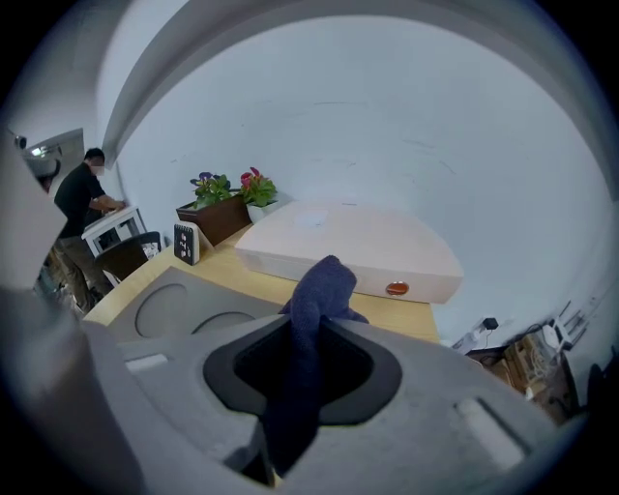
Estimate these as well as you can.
Prompt: The point at <313, 229> or the point at <247, 208>: which one is nearer the camera?
Response: The point at <313, 229>

Prompt: Which is the more faraway one, the point at <302, 241> or the point at <302, 125>?
Response: The point at <302, 125>

Prompt: hey which is further back, the point at <324, 112> or the point at <302, 233>
Response: The point at <324, 112>

Prompt: Compute the depth of the point at <252, 168> in camera coordinates. I need it in cm. Roughly is fine.
Response: 32cm

